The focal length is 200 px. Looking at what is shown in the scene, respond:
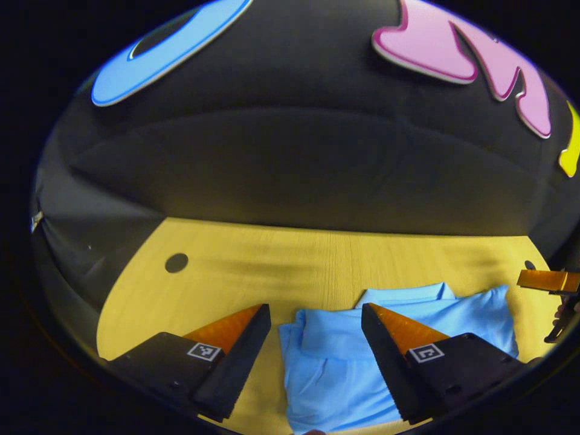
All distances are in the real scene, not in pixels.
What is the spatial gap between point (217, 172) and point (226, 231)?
6.72 inches

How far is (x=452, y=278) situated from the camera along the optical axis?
0.239 meters

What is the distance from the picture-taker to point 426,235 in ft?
1.079

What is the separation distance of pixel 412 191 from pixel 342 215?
0.123m

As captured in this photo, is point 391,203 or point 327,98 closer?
point 327,98

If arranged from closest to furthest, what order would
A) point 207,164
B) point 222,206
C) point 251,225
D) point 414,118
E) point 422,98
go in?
point 422,98 → point 414,118 → point 207,164 → point 222,206 → point 251,225

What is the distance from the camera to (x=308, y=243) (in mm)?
349

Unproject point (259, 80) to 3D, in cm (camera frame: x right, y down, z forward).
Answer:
(-3.7, -15.3, 14.4)

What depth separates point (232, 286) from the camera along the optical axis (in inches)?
11.16

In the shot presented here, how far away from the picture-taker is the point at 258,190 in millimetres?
282

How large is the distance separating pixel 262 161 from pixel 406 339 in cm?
24.6

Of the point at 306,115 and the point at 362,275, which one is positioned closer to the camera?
the point at 306,115

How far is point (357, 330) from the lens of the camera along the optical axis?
0.204 metres

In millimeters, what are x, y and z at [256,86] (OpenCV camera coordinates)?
(-40, -148, 150)

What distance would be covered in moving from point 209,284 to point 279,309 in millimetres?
129

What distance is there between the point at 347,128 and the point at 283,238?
0.822ft

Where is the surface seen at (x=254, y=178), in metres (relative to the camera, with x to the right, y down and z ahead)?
(-0.051, -0.061, 0.262)

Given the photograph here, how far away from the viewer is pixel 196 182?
0.920ft

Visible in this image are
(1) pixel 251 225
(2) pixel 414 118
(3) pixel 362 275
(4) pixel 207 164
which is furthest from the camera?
(1) pixel 251 225

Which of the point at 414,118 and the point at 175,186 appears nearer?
the point at 414,118

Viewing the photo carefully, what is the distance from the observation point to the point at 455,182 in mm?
198

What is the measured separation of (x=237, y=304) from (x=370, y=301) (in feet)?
0.643

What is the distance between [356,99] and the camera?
0.486ft
